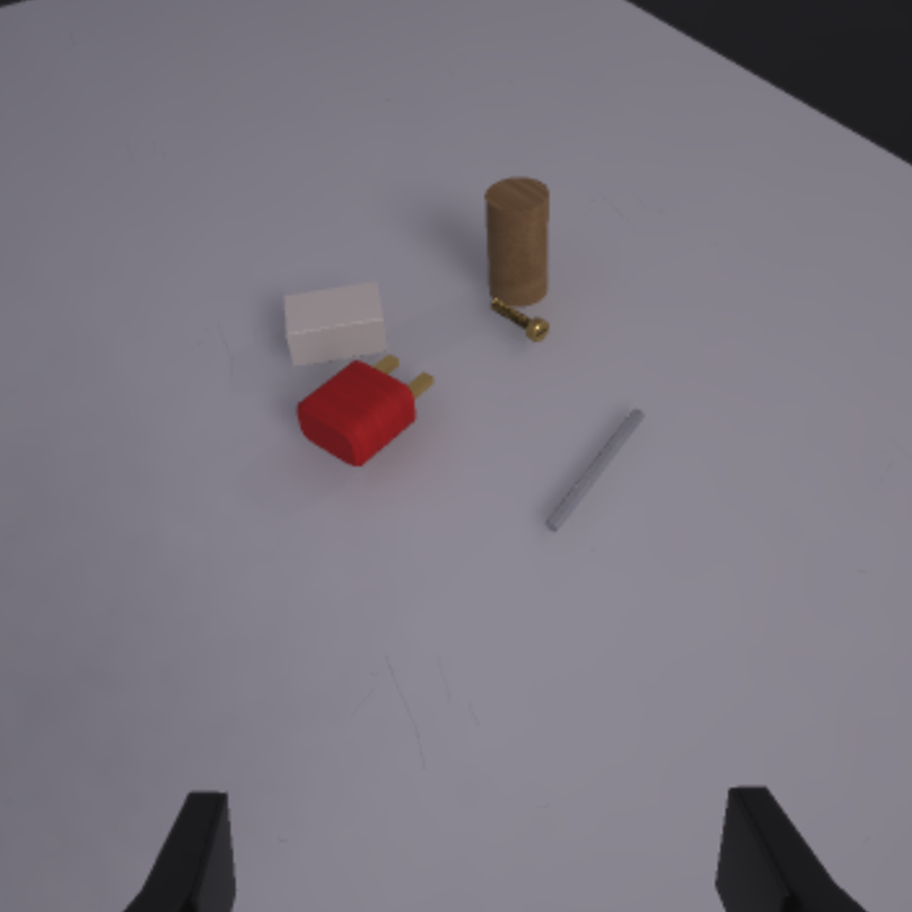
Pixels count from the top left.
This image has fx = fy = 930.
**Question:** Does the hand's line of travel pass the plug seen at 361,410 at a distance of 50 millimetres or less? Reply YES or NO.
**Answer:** YES

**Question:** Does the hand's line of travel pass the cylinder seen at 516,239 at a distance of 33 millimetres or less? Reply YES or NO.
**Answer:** NO

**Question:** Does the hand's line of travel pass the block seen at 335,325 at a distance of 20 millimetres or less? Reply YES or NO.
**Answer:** NO

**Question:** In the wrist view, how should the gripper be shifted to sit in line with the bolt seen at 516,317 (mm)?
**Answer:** 44 millimetres right, 18 millimetres up

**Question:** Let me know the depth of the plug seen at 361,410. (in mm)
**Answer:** about 403 millimetres

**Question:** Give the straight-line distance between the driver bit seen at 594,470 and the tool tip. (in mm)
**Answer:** about 269 millimetres

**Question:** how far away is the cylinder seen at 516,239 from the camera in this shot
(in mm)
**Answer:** about 449 millimetres

